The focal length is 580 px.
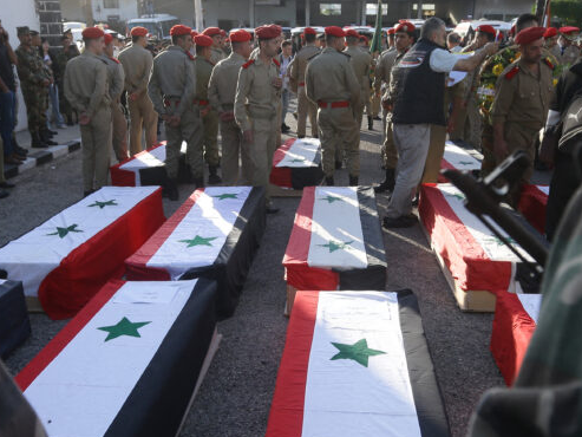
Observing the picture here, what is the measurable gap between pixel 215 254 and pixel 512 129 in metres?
3.41

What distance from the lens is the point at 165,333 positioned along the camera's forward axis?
3.18 m

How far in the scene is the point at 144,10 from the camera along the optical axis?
33.1 metres

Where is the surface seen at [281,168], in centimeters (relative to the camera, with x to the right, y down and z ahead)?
(-10, -62, 740)

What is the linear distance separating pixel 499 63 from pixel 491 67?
13.4 inches

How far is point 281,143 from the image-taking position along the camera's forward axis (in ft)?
30.4

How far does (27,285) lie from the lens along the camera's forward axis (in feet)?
13.8

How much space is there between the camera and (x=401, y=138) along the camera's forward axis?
591 centimetres

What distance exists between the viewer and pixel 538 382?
545 millimetres

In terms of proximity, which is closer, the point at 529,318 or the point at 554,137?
the point at 529,318

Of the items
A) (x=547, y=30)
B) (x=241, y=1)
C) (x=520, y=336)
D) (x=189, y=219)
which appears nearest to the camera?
(x=520, y=336)

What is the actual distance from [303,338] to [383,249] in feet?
5.04

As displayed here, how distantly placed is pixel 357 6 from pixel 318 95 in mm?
32602

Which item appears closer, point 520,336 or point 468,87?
point 520,336

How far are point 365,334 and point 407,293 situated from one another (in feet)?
1.98

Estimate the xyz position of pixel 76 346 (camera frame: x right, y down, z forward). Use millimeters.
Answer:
(-1127, 680, 3093)

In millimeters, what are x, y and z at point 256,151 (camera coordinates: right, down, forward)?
(-372, -744, 6678)

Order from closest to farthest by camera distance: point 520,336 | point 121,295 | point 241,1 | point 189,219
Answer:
point 520,336, point 121,295, point 189,219, point 241,1

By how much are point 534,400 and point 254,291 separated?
4.25 m

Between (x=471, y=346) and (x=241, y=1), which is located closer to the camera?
(x=471, y=346)

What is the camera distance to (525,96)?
18.4 ft

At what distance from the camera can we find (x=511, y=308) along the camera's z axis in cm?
334

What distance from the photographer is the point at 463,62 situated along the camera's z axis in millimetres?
5874
